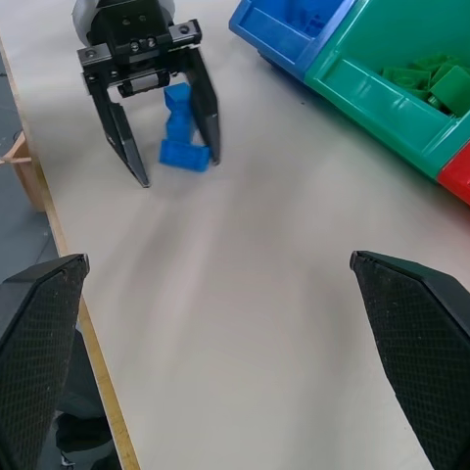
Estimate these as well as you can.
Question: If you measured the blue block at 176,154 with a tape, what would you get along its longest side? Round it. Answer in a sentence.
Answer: At its longest, the blue block at 176,154 measures roughly 3 centimeters.

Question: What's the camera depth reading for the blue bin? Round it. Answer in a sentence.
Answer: The camera depth at the blue bin is 28 centimeters.

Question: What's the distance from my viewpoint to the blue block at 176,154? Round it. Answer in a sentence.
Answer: The blue block at 176,154 lies at roughly 25 centimeters from the camera.

